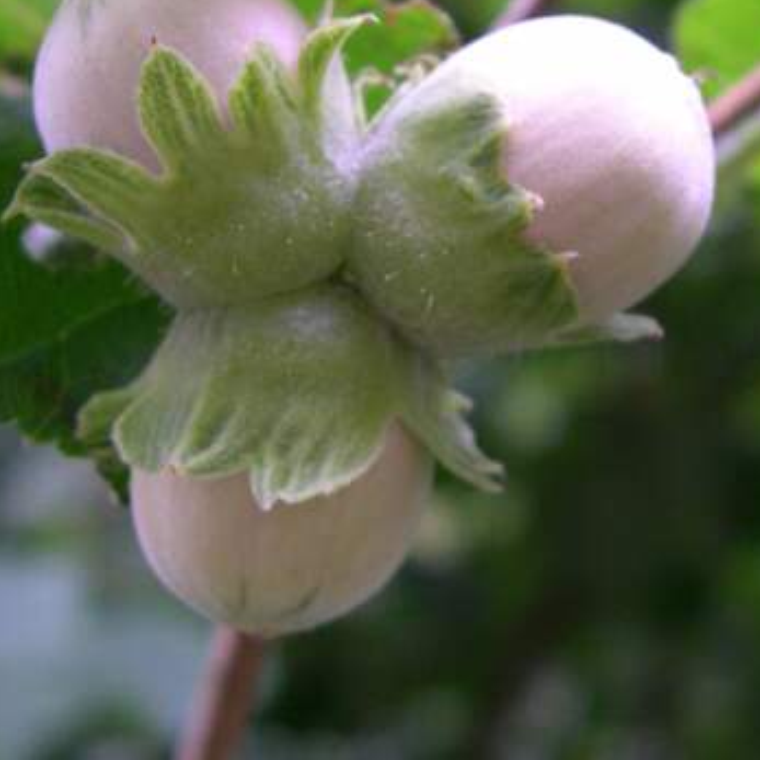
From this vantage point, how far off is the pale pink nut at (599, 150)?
about 13.7 cm
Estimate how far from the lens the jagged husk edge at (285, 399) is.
about 14.3 cm
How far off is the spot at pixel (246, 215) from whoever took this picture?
about 14.2 cm
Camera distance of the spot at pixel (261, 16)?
about 14.5 cm
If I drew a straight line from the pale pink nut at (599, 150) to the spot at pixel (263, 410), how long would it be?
about 2.4 cm
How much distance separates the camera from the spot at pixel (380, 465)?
about 14.7 cm
